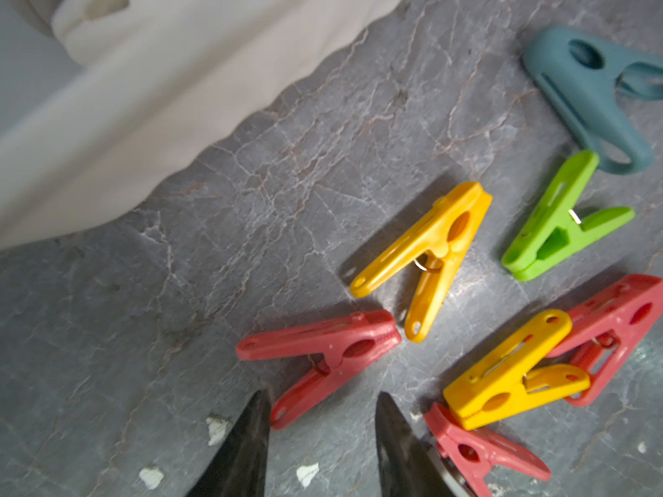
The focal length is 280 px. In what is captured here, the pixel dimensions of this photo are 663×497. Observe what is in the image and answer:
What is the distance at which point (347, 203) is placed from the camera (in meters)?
0.10

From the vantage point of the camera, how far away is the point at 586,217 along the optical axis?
11.5 cm

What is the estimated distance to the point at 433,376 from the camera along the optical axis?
0.375ft

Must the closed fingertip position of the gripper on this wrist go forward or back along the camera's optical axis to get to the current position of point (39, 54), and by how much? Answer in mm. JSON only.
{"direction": "back", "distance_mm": 18}

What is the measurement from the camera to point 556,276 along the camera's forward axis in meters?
0.12

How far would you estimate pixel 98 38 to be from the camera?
70 mm

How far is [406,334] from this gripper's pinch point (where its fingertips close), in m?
0.04

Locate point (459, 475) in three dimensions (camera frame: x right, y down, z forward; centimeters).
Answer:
(5.0, 8.3, 11.1)

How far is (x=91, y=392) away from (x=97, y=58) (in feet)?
0.33

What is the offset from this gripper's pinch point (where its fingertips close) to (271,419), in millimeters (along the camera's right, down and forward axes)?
(-18, 9, 5)

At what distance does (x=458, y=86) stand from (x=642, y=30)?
0.07 meters

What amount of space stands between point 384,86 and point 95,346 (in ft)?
0.43

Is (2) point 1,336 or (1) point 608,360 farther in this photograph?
(1) point 608,360

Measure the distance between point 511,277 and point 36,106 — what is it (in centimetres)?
17.1

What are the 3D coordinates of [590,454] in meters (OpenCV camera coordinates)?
(0.117, 0.088, 0.132)

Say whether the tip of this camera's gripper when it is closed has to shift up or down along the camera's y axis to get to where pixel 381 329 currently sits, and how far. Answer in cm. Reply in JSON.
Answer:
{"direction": "up", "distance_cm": 2.4}

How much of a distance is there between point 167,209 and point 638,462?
0.753 ft

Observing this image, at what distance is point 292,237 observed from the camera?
9.8 cm

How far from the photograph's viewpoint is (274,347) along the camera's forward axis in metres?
0.09

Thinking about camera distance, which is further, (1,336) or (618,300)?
(618,300)

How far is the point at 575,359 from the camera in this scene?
12.1cm

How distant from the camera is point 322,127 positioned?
0.311ft

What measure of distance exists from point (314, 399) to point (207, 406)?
0.133 ft

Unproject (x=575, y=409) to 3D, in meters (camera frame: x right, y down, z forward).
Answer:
(0.107, 0.067, 0.127)
